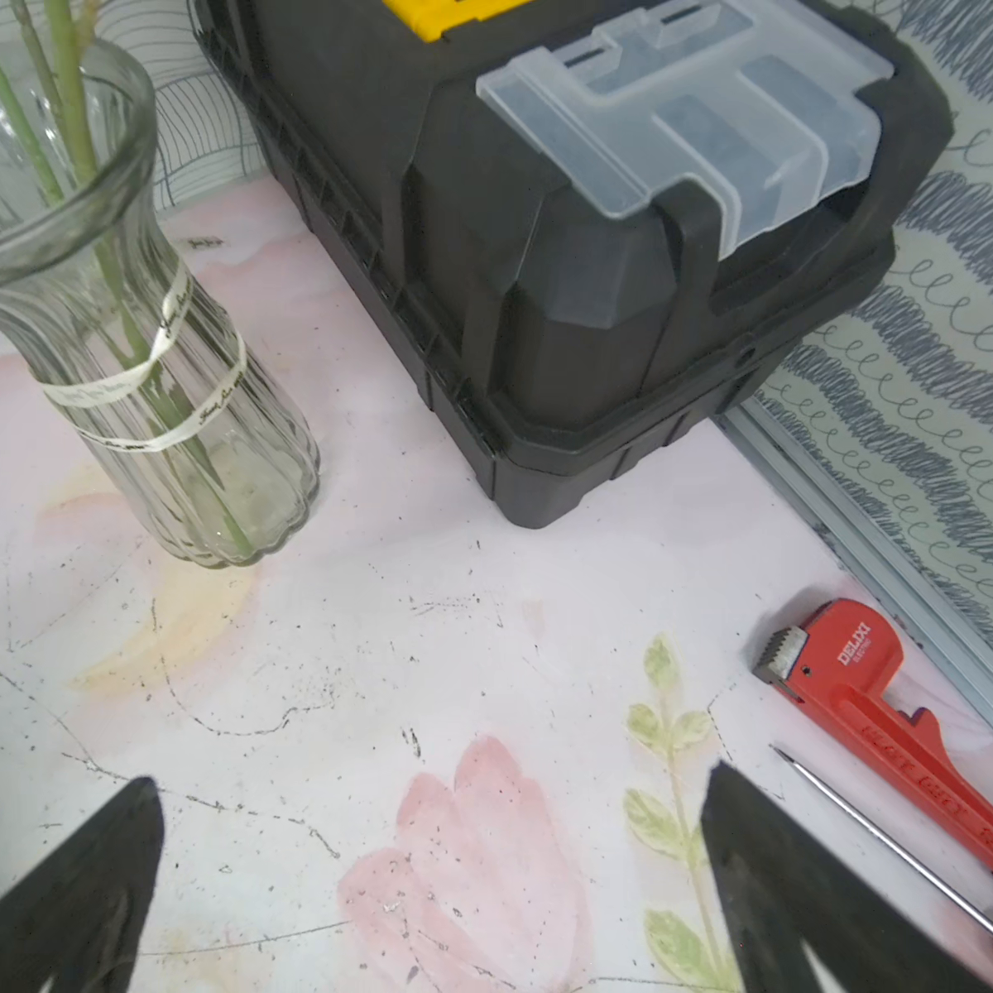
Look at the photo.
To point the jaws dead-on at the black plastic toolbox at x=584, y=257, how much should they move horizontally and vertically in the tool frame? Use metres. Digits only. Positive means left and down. -0.048, -0.070
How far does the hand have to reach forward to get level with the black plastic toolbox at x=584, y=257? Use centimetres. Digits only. 12.3
